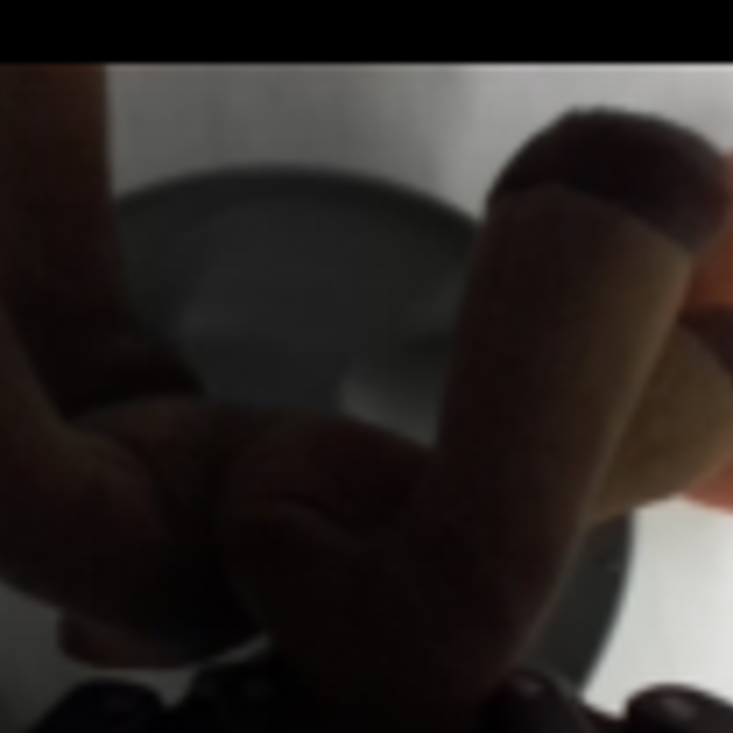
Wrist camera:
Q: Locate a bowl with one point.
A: (229, 320)
